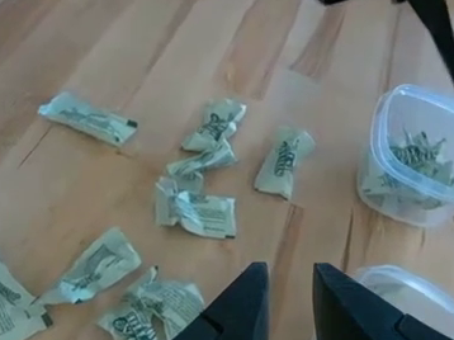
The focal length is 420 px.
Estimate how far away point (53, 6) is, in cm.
32.0
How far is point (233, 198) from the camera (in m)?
0.28
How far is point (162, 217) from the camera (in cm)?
25.2
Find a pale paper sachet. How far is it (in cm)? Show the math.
Pixel: (69, 111)
Opposite edges: (49, 101), (129, 137)
Size in the image = √((129 - 49)² + (137 - 101)²) = 88 px
Real size ≈ 5.9 cm
Depth = focal length · real size / size in the image = 420 · 5.9 / 88 = 28.2 cm
